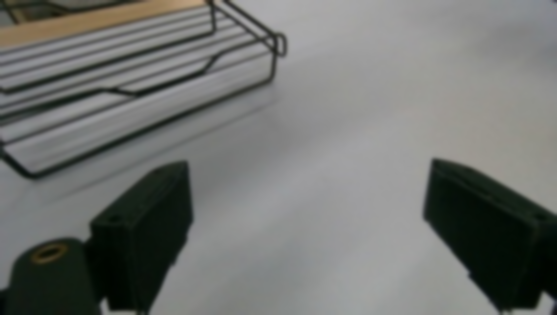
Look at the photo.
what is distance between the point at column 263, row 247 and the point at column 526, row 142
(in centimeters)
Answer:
23.7cm
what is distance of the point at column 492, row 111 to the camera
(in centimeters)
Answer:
26.2cm
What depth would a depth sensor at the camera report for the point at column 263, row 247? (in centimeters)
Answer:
16.6cm
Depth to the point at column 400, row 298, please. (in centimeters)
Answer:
15.3cm
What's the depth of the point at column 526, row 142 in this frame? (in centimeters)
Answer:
23.8cm
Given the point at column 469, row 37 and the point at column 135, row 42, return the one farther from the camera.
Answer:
the point at column 469, row 37
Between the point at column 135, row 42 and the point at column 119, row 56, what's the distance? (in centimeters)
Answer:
3.6cm
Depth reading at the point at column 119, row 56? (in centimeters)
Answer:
27.1cm
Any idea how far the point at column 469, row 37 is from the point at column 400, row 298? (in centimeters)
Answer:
35.0cm
